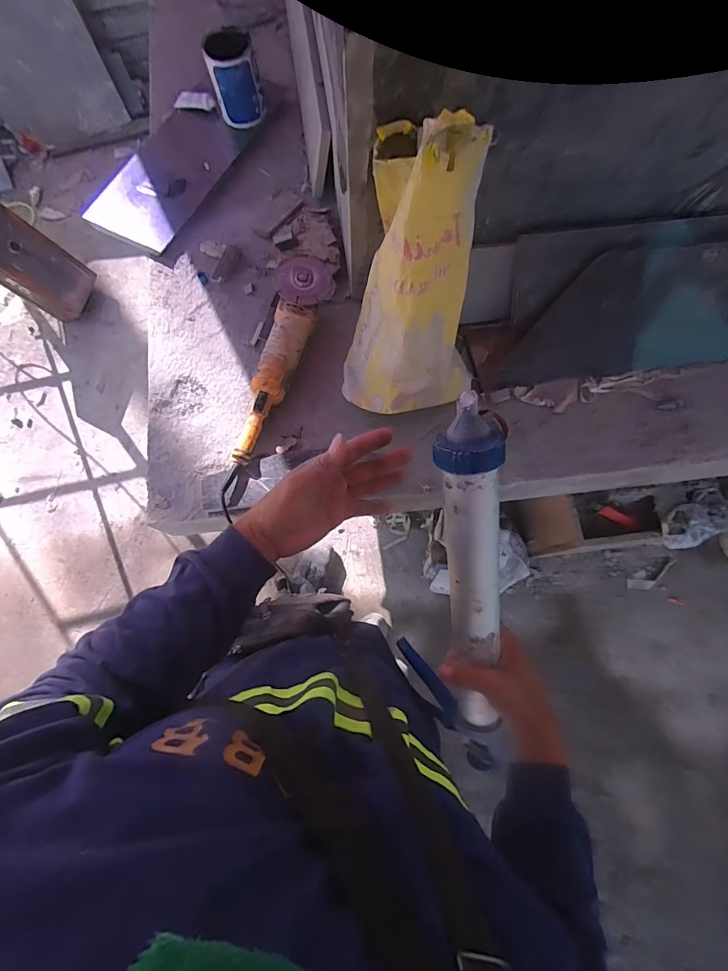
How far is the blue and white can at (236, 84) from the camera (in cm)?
89.0
